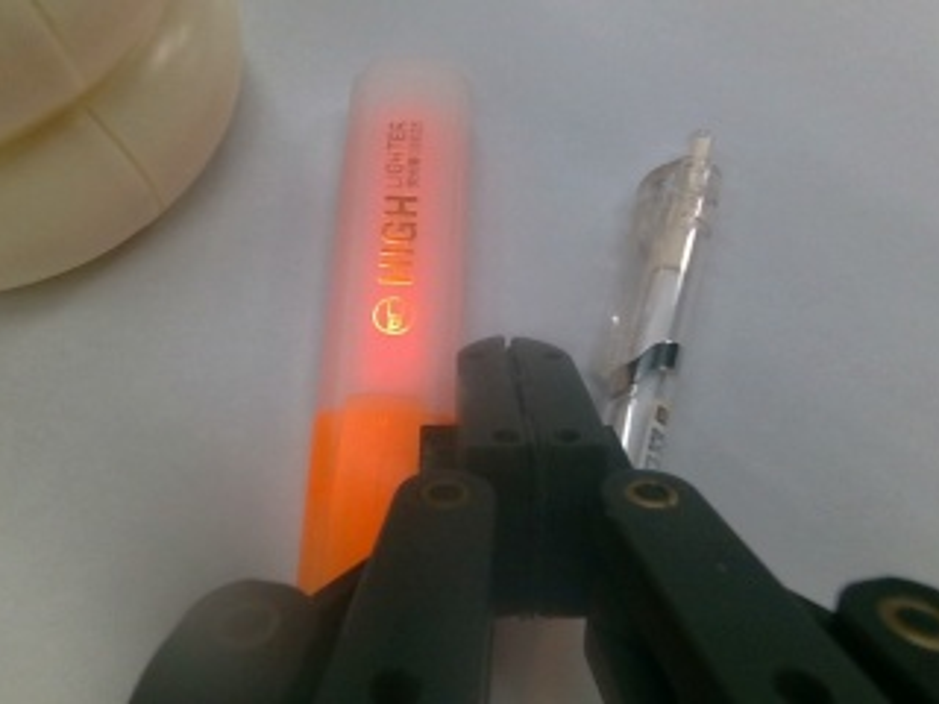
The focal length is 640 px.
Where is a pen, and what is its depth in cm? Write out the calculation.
Pixel: (679, 189)
Opposite edges: (625, 290), (688, 303)
Span in pixels = √((688 - 625)² + (303 - 290)²) = 64 px
Actual span ≈ 1.2 cm
Depth = focal length × actual span / span in pixels = 640 × 1.2 / 64 = 12.0 cm
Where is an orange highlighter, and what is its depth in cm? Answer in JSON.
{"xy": [394, 312], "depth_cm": 11.1}
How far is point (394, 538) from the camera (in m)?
0.063
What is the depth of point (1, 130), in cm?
9.2
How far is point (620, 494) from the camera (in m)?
0.070
